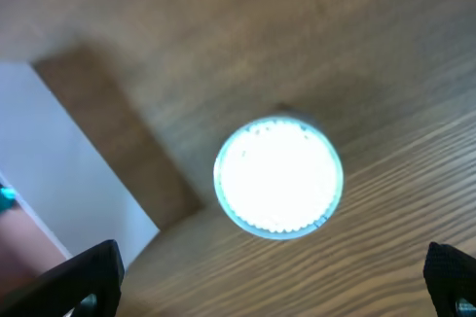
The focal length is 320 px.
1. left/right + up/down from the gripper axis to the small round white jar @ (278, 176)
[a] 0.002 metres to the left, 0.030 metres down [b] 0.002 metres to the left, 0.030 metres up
a
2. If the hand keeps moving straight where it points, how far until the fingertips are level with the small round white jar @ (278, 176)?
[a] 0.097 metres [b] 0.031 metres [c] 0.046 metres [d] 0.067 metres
a
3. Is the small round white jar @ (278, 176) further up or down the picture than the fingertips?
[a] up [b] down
a
